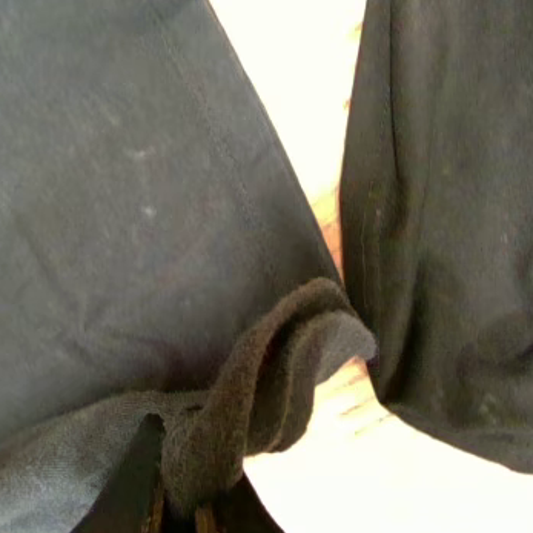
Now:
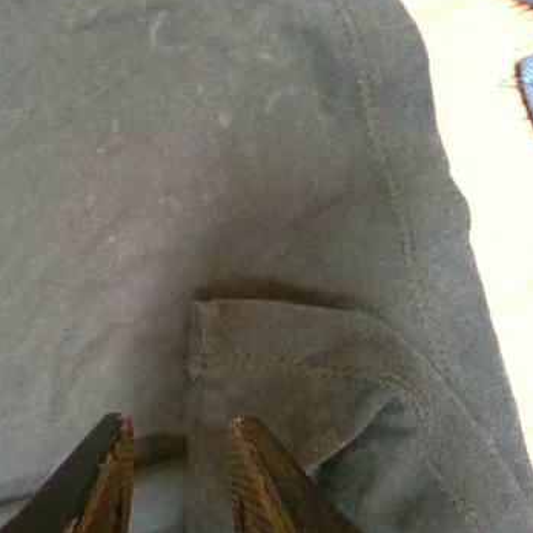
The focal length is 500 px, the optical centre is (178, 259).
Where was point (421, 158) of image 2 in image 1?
out of view
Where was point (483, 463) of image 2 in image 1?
[259, 182]
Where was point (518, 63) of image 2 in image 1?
out of view
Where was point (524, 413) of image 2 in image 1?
[283, 133]
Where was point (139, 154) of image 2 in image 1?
out of view
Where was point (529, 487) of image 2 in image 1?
[299, 193]
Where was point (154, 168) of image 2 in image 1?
out of view
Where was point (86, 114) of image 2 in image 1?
out of view
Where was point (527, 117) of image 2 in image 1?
out of view
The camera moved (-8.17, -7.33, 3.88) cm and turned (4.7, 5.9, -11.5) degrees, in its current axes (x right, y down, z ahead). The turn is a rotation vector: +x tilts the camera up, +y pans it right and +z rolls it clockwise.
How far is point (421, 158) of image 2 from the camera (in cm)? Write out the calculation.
In image 1: out of view, so can't triangulate
Estimated depth ≈ 15.8 cm
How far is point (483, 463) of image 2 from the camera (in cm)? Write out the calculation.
In image 1: (259, 182)
Lens distortion: small
Without the rotation = (259, 182) rotated by (-4.7, -5.9, 11.5) degrees = (216, 236)
Parallax in x = 216 - 483 = -267 px
Pixels from centre = 216 - 178 = 38 px
Depth = (focal length * move right - pixels from centre * move ahead) / parallax = (500 * (-8.17) - 38 * 3.88) / (-267) = (-4085 - 147.44) / (-267) = -4232.44 / (-267) = 15.9 cm
